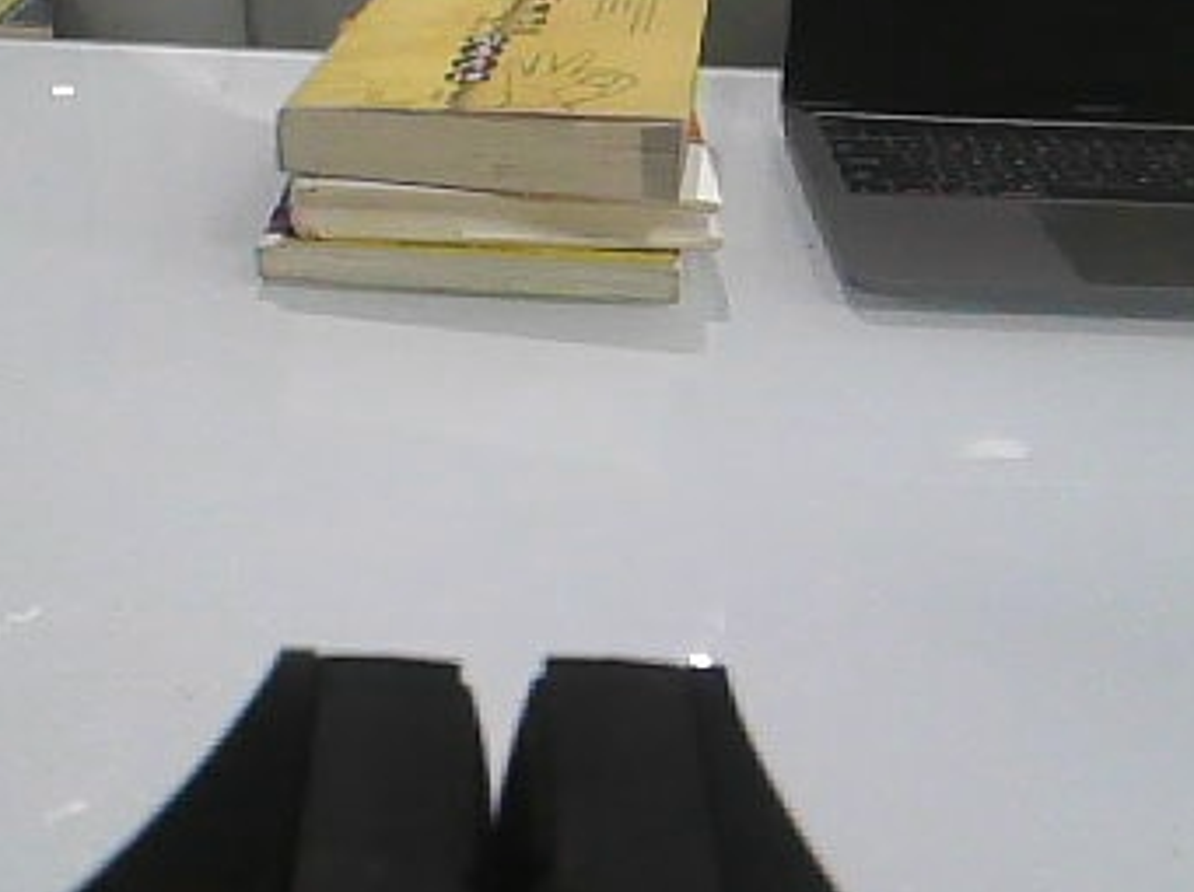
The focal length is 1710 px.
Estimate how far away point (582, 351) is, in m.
0.585
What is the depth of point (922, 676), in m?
0.422
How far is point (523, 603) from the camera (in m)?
0.448
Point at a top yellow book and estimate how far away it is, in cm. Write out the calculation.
Location: (474, 78)
Endpoints: (319, 66), (693, 88)
Span in pixels = √((693 - 319)² + (88 - 66)²) = 375 px
Actual span ≈ 14.4 cm
Distance = focal length × actual span / span in pixels = 1710 × 14.4 / 375 = 65.7 cm
